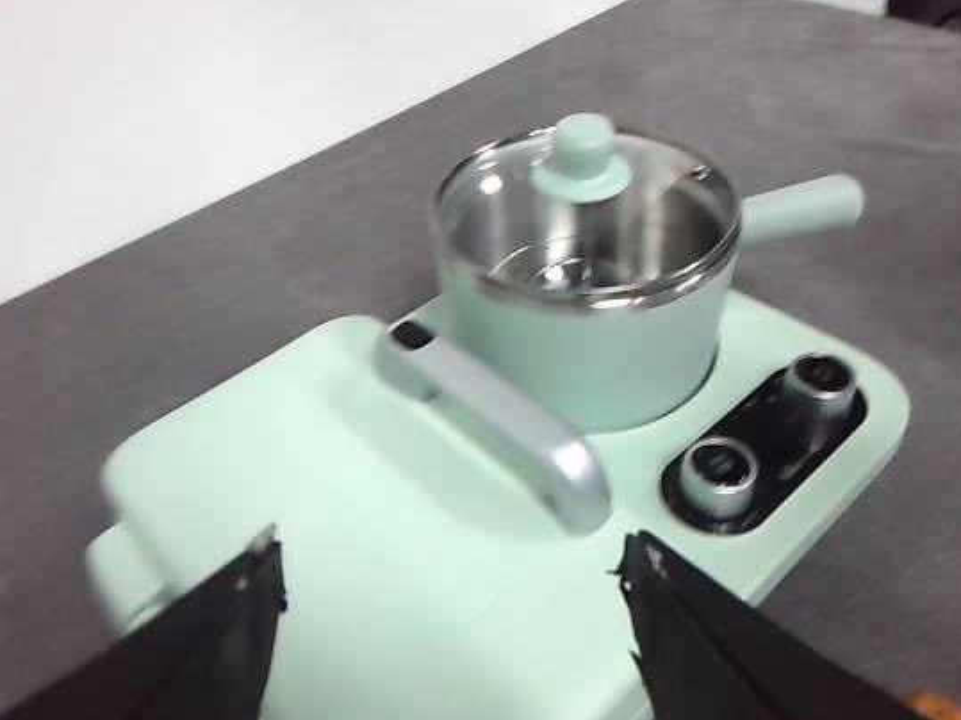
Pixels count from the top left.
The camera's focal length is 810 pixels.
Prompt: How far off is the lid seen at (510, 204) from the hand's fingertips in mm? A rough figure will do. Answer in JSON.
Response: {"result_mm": 366}

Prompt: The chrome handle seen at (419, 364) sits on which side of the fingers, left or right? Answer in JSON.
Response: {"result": "left"}

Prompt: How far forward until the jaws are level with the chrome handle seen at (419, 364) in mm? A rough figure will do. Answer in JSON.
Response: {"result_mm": 247}

